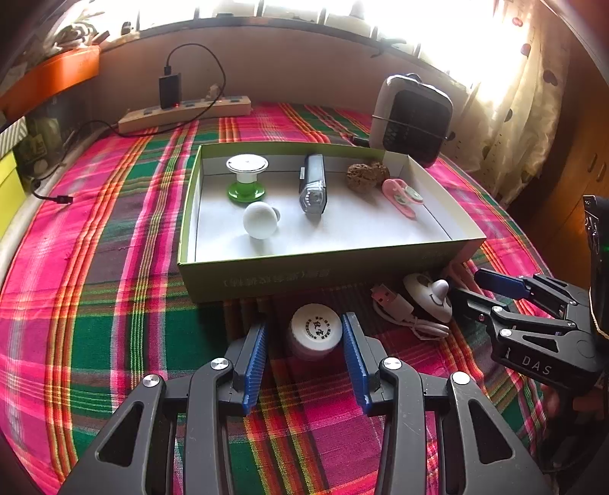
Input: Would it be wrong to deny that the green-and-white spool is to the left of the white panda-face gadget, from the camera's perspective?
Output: yes
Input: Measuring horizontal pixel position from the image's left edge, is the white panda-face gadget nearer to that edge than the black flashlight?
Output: no
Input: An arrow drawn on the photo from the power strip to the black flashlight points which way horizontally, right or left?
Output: right
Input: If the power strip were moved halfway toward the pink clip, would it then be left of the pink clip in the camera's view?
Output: yes
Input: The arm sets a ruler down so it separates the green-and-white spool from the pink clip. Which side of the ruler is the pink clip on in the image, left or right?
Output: right
